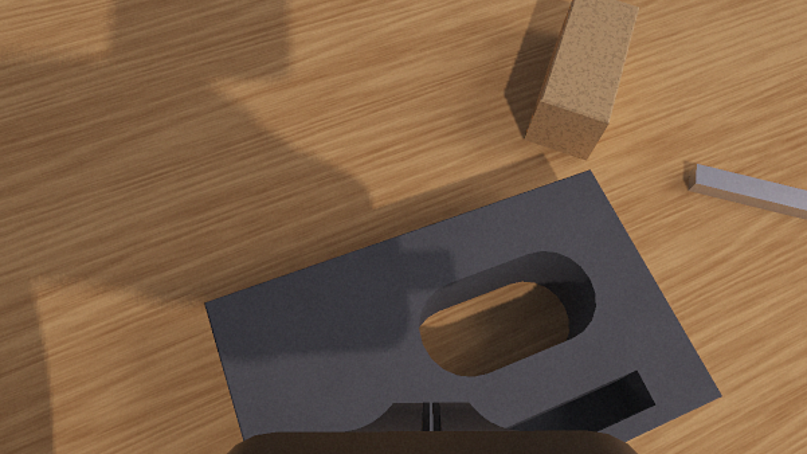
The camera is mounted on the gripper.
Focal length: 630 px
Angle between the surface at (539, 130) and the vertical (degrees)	0
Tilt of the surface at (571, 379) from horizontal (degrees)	0
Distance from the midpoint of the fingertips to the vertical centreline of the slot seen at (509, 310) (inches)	2.0
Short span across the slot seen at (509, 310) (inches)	1.3
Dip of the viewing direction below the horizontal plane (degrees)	65
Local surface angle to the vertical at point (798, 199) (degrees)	90
